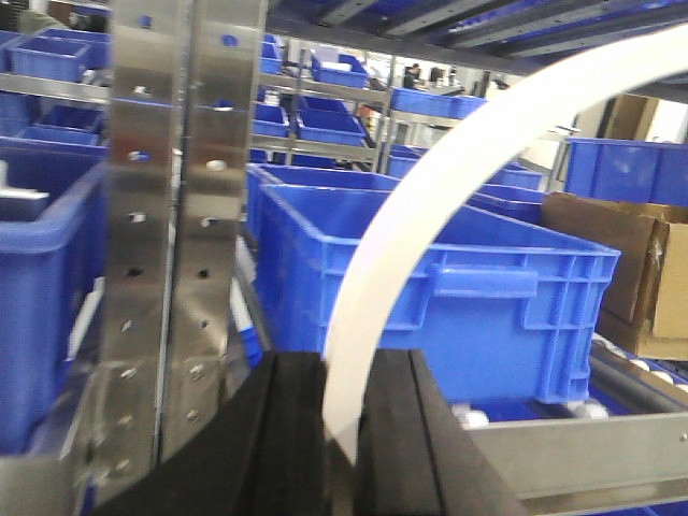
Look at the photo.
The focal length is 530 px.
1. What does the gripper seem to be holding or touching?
A curved white strip or tube
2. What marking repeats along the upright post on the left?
It has rows of round holes running along its length.
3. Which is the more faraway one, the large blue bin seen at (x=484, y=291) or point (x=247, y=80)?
large blue bin seen at (x=484, y=291)
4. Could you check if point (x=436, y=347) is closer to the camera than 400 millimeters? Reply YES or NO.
NO
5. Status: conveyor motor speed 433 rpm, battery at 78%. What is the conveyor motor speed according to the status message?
The conveyor motor speed is 433 rpm.
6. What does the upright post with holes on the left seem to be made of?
Metal, probably steel
